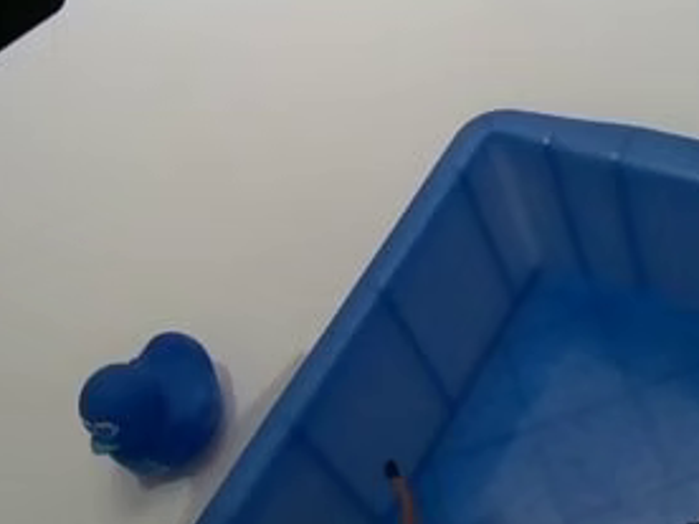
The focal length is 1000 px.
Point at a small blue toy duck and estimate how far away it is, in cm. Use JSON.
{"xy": [153, 408], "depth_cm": 34.1}
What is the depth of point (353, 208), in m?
0.412
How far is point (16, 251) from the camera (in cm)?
45.8
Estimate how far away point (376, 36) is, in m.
0.468
